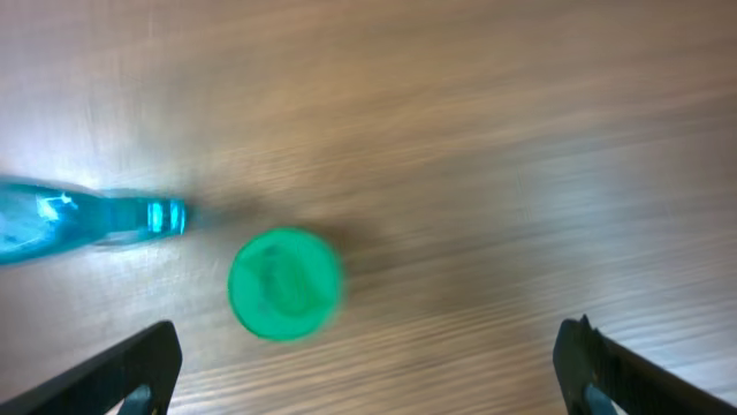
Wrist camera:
Q1. Could you tell me the width of the green lid? (in millimeters) No need to be exact.
A1. 62

Q2. Farther one, the green lid or the blue bottle?
A2. green lid

Q3. How far is the green lid at (285,281) from the blue bottle at (54,219)? (in millimeters) No need to be exact.
A3. 110

